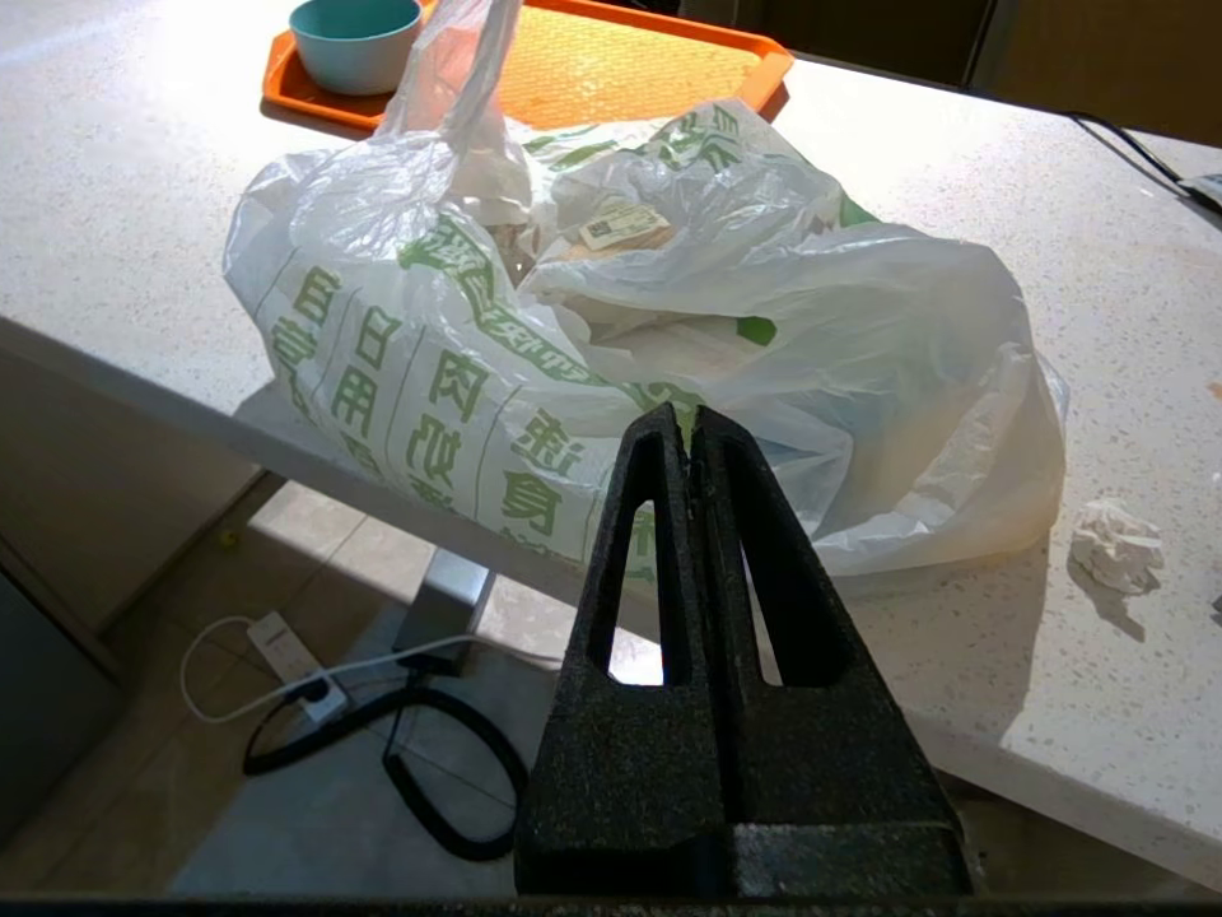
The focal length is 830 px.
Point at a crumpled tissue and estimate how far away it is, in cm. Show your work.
Pixel: (1118, 544)
Opposite edges: (1096, 581), (1137, 519)
Size in the image = √((1137 - 1096)² + (581 - 519)²) = 74 px
True size ≈ 3.4 cm
Distance = focal length · true size / size in the image = 830 · 3.4 / 74 = 38.1 cm
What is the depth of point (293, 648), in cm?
123.3
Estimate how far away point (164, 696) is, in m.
1.200
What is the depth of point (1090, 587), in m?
0.388
